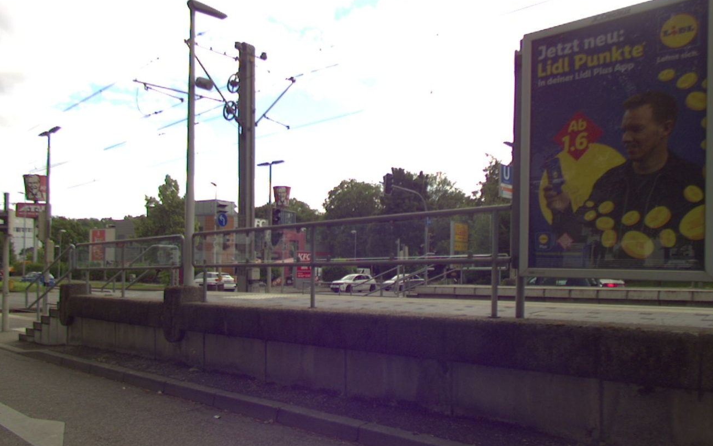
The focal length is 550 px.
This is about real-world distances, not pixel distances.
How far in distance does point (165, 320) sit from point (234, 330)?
143 centimetres

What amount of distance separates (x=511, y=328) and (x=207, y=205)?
209ft

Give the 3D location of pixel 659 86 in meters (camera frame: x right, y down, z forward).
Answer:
(2.02, -0.88, 3.79)

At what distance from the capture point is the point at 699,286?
30793 millimetres

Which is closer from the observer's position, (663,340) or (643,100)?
(663,340)

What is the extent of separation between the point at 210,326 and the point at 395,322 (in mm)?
2727

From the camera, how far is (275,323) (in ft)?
19.0

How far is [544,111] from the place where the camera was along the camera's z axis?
4.28 m

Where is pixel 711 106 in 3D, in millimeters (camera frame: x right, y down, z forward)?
(2240, -710, 3585)

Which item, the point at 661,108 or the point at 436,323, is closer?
the point at 661,108

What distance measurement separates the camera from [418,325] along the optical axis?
4.62m

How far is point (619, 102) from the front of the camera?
3947 millimetres

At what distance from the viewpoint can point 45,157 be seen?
15376 mm

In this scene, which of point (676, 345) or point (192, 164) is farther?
point (192, 164)

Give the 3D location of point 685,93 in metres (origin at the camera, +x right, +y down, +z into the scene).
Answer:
(2.14, -0.81, 3.69)

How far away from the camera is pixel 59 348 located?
9035 millimetres

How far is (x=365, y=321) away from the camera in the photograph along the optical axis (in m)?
5.04

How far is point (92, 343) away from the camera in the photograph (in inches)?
347

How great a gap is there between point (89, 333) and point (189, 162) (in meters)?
3.62

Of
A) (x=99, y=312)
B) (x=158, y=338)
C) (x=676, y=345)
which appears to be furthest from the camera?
(x=99, y=312)

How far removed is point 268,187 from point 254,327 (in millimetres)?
14375

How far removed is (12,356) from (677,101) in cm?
1010

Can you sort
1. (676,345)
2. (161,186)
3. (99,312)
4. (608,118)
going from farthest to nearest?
(161,186) → (99,312) → (608,118) → (676,345)
